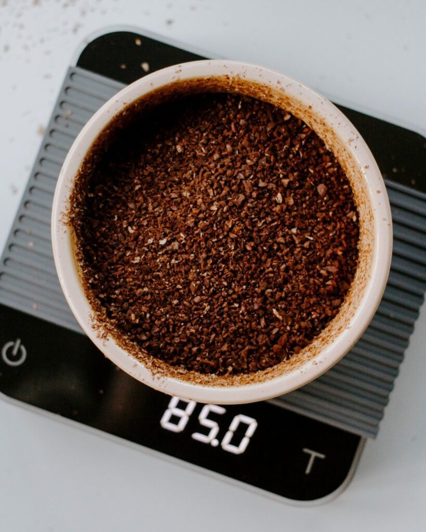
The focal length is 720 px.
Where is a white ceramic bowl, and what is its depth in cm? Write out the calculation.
Position in the image: (368, 233)
Endpoints: (222, 60), (262, 398)
Apparent size = √((262 - 222)² + (398 - 60)²) = 340 px
Physical size ≈ 10.5 cm
Depth = focal length × physical size / apparent size = 720 × 10.5 / 340 = 22.2 cm
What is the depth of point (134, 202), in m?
0.237
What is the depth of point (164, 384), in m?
0.220
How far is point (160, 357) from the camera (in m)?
0.237
